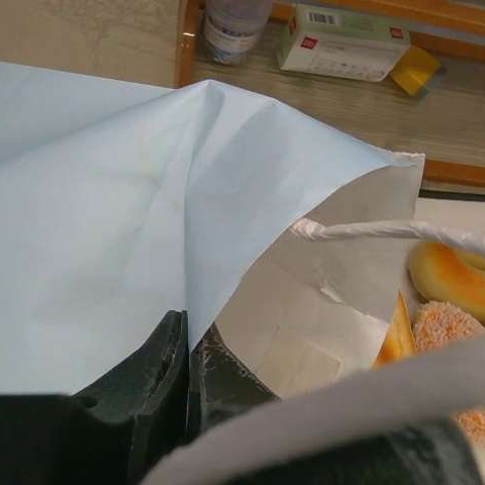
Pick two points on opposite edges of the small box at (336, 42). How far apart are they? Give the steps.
True size ≈ 11.9 cm
Edges: (282, 35), (405, 51)
Size in pixels = √((405 − 282)² + (51 − 35)²) = 124 px
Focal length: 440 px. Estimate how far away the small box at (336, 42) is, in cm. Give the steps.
Distance from the camera = focal length × true size ÷ size in pixels = 440 × 11.9 ÷ 124 = 42.2 cm
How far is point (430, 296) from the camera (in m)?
0.370
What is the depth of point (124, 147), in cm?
22.5
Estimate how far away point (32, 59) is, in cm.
40.2
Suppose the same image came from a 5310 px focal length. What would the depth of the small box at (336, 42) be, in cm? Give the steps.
Distance from the camera = focal length × true size ÷ size in pixels = 5310 × 11.9 ÷ 124 = 509.6 cm
